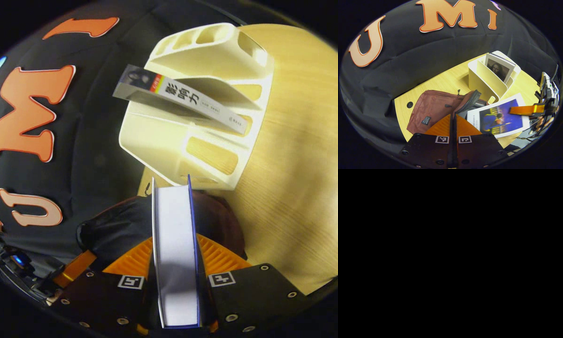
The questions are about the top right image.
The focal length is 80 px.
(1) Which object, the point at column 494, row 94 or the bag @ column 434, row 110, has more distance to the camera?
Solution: bag @ column 434, row 110
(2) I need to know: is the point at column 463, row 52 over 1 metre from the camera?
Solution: No
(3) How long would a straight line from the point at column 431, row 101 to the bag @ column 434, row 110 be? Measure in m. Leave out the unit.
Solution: 0.054
